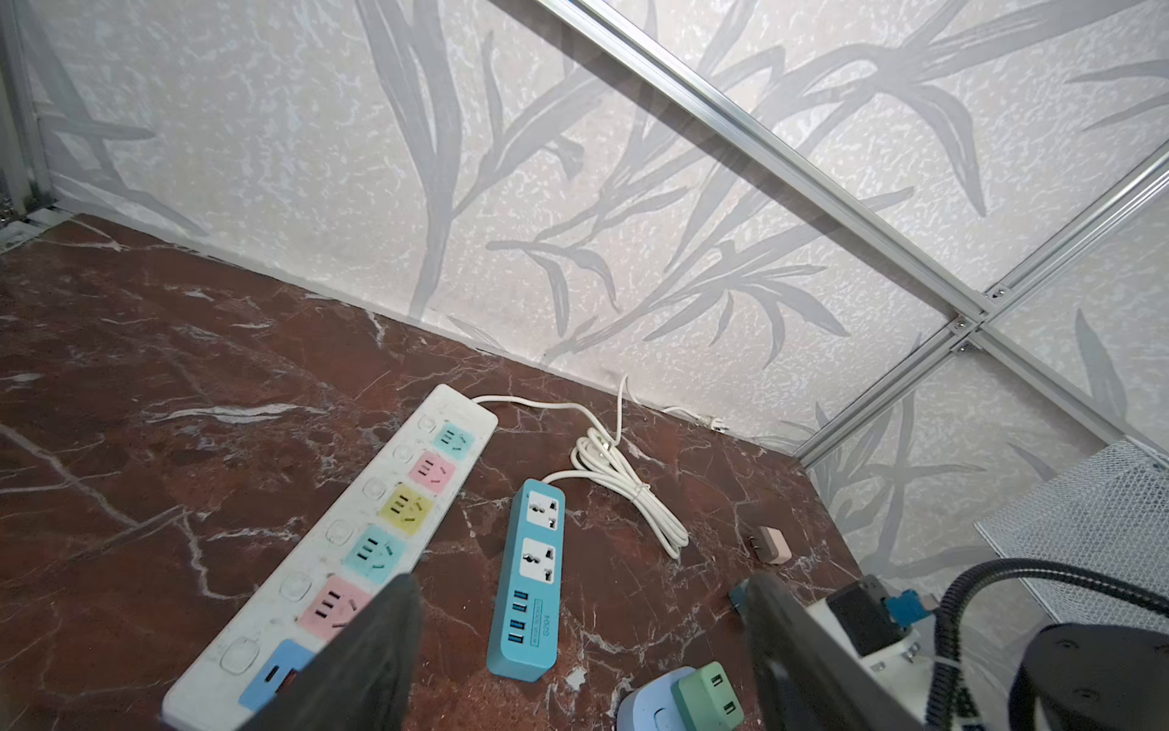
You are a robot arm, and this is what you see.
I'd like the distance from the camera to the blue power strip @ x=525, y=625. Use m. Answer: 0.338 m.
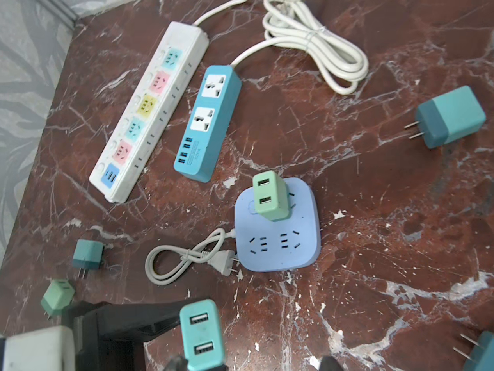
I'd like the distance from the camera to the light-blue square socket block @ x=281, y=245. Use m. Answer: 0.300 m.
